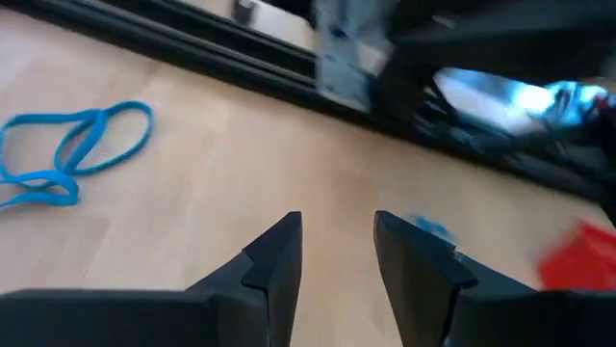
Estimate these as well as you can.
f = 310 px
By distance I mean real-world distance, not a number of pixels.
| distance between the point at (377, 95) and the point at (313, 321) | 8.7 in |
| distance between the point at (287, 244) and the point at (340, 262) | 6.0 in |
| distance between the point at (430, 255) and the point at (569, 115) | 17.2 in |
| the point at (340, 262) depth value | 8.8 in |
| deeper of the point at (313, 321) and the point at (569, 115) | the point at (569, 115) |
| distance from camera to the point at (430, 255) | 2.9 in |
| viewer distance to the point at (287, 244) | 3.1 in |
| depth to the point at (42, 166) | 7.2 in |
